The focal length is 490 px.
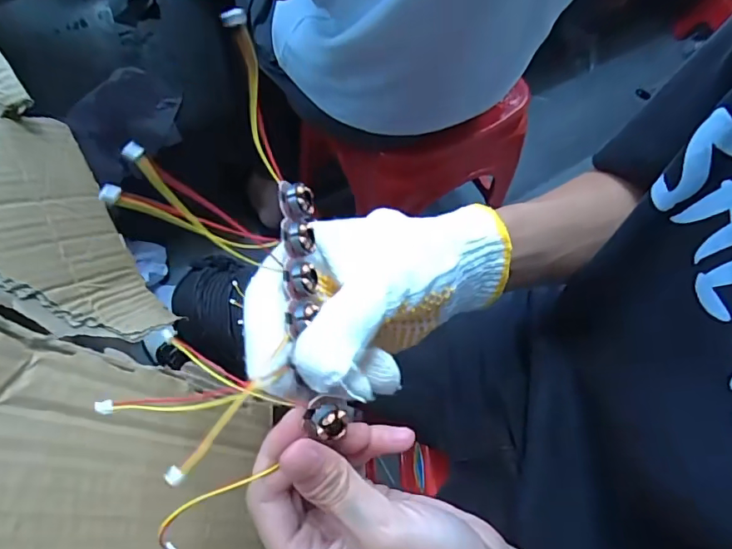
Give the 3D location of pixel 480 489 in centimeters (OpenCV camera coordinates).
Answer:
(9.4, 17.8, 40.4)

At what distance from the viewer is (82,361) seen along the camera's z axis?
0.637 feet

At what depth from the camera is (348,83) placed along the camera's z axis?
53.4cm

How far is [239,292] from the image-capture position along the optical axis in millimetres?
527

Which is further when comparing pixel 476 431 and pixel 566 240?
pixel 476 431

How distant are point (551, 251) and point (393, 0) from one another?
245 mm

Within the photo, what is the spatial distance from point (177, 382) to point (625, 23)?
5.175 ft

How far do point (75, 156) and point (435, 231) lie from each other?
0.404 m

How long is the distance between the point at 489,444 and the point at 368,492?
9.80 inches

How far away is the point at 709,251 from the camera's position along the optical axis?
0.905ft

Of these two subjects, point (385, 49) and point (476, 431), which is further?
point (385, 49)

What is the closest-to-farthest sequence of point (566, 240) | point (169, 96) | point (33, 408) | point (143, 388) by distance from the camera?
point (33, 408) < point (143, 388) < point (566, 240) < point (169, 96)

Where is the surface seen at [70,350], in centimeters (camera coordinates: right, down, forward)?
(-12.2, 3.1, 19.1)

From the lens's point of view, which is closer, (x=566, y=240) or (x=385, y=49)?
(x=566, y=240)

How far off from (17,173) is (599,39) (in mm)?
1462

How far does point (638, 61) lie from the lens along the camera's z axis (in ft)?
4.752

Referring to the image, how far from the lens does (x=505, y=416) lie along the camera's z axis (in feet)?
1.337

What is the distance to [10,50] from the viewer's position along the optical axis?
1.262 metres

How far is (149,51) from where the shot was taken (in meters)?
1.223

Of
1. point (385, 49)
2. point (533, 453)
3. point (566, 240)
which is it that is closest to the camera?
point (566, 240)

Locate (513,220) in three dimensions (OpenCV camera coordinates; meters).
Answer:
(0.088, -0.032, 0.304)

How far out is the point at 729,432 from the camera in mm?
259

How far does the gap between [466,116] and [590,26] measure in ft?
3.170
